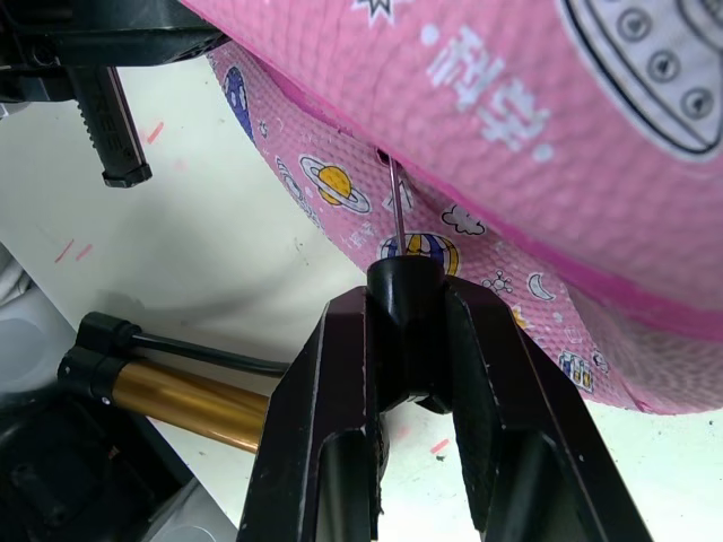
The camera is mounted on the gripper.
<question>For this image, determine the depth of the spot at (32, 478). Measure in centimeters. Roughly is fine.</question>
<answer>Estimated at 35 centimeters.</answer>
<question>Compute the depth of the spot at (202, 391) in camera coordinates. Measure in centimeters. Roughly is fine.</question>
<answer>24 centimeters, roughly.</answer>
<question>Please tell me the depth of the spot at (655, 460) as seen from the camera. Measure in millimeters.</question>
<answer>The camera is 203 millimeters from the spot at (655, 460).</answer>
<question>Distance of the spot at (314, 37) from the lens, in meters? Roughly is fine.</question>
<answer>The camera is 0.06 meters from the spot at (314, 37).</answer>
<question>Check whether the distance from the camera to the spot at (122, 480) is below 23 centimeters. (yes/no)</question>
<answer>no</answer>
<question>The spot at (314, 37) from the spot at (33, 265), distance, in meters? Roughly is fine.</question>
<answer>Looks like 0.31 meters.</answer>
